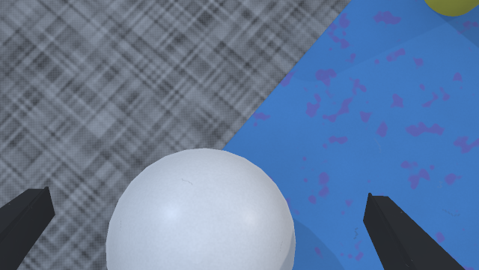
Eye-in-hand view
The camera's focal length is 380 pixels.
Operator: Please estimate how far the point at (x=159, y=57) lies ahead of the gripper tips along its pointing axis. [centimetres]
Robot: 7.7 cm
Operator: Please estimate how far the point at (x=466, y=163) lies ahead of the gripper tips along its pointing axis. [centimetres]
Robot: 5.6 cm
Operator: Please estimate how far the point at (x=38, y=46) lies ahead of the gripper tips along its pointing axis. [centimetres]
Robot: 7.7 cm
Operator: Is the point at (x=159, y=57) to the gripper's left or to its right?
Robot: left
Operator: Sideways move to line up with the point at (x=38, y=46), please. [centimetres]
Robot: 8.6 cm left
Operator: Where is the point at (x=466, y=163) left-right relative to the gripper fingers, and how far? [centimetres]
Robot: 11.8 cm right
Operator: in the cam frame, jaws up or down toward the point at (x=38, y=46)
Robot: up
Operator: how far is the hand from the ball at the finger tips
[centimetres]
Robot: 1.6 cm
